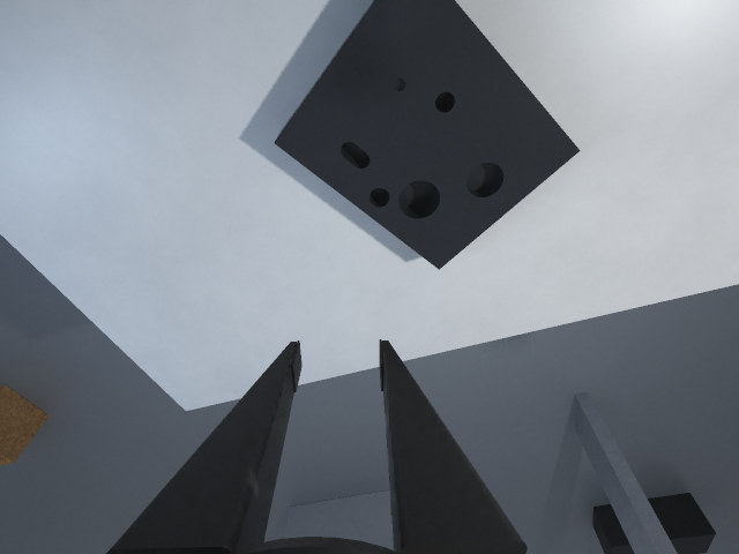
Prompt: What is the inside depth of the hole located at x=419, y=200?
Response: 0.023 m.

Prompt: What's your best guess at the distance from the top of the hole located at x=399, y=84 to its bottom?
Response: 0.004 m.

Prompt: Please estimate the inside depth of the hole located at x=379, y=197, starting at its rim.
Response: 0.017 m.

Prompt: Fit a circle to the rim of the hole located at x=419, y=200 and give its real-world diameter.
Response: 0.039 m.

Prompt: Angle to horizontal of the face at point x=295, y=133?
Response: 0 deg.

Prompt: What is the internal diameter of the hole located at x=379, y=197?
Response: 0.019 m.

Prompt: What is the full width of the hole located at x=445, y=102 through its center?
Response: 0.016 m.

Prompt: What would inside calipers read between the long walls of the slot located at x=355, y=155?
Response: 0.015 m.

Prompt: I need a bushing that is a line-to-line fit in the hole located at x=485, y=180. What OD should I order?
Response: 0.034 m.

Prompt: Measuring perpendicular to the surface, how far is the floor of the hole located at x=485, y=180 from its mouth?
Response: 0.015 m.

